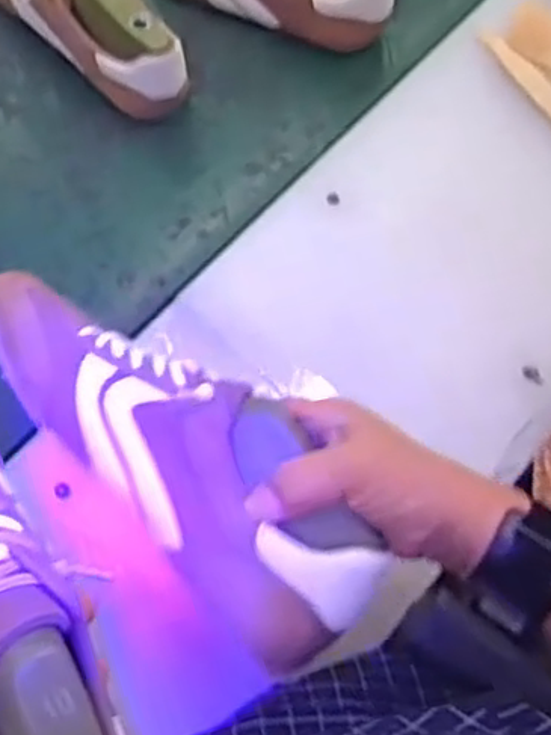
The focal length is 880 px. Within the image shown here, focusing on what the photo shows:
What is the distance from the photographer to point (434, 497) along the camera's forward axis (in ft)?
1.573

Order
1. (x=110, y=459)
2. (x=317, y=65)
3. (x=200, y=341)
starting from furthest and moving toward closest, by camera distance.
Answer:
(x=317, y=65), (x=200, y=341), (x=110, y=459)

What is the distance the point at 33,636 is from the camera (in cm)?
39.1

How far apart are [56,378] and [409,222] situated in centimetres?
31.0

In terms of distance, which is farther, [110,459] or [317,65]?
[317,65]

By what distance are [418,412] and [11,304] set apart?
11.53 inches

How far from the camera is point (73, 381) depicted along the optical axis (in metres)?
0.489

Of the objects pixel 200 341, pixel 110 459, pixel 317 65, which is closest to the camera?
pixel 110 459

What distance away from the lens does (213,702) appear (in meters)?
0.578

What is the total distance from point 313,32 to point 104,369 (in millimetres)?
423

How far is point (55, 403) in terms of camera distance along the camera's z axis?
0.489m

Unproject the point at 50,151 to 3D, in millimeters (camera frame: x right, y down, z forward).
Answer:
(-190, -182, 714)

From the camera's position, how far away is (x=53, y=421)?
1.607 ft

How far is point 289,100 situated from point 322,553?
0.432 metres

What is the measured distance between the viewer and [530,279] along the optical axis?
2.237ft

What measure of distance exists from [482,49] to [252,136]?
0.203 metres

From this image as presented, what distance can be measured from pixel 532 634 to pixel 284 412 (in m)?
0.156

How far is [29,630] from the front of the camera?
0.394 meters

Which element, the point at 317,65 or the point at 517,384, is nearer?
the point at 517,384

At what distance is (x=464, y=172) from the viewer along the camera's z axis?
68.3 cm

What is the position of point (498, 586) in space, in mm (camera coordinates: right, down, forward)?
(102, 99, 465)

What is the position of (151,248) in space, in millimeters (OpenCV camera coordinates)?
(-99, -96, 696)
